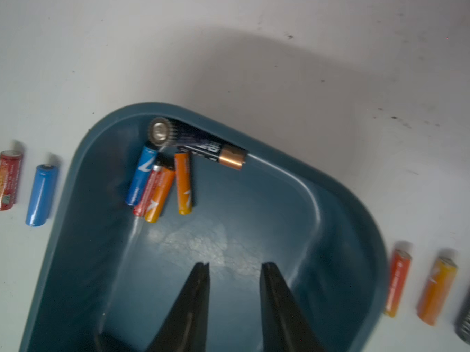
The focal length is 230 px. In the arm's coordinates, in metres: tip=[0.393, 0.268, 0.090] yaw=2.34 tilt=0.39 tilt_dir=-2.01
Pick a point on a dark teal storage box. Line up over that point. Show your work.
Dark teal storage box: at (273, 211)
Going straight down, the gripper lands at: (244, 205)
Offset right in the picture: about 0.021 m
Offset up in the picture: about -0.002 m
Picture right, in the arm's axes = (cos(yaw), sin(yaw)) = (cos(2.34), sin(2.34)) = (-0.696, 0.718)
Picture up, in the arm's axes = (-sin(yaw), cos(yaw)) = (-0.718, -0.696)
Move = offset right * picture right + offset up * picture up = 0.021 * (-0.696, 0.718) + (-0.002) * (-0.718, -0.696) = (-0.013, 0.016) m
Target = tip + move = (0.393, 0.268) + (-0.013, 0.016) = (0.380, 0.284) m
Length of the move = sqrt((-0.013)^2 + 0.016^2) = 0.021 m
Lined up to begin with (within 0.02 m)? 0.021 >= 0.02, so no
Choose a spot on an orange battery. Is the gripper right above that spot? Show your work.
Orange battery: at (444, 270)
Going straight down, the gripper lands at: (244, 205)
Offset right in the picture: about 0.133 m
Offset up in the picture: about -0.031 m
Picture right, in the arm's axes = (cos(yaw), sin(yaw)) = (cos(2.34), sin(2.34)) = (-0.696, 0.718)
Picture up, in the arm's axes = (-sin(yaw), cos(yaw)) = (-0.718, -0.696)
Move = offset right * picture right + offset up * picture up = 0.133 * (-0.696, 0.718) + (-0.031) * (-0.718, -0.696) = (-0.070, 0.117) m
Target = tip + move = (0.393, 0.268) + (-0.070, 0.117) = (0.323, 0.385) m
Length of the move = sqrt((-0.070)^2 + 0.117^2) = 0.136 m
Lined up (within 0.02 m)? 0.136 >= 0.02, so no
